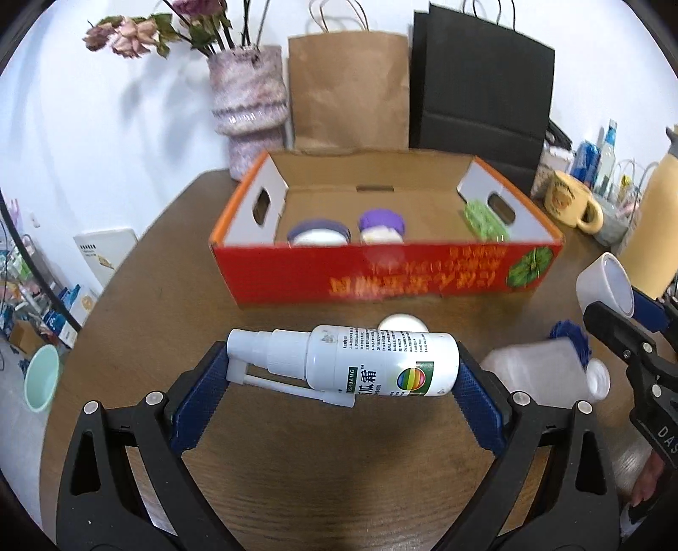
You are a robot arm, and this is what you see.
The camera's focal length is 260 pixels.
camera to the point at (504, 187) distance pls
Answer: 283 mm, roughly.
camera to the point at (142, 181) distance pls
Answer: 515 mm, roughly.
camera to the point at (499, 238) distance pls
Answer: 260 mm, roughly.
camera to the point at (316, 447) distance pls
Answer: 138 mm, roughly.
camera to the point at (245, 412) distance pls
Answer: 154 mm, roughly.
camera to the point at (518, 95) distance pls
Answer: 282 mm, roughly.
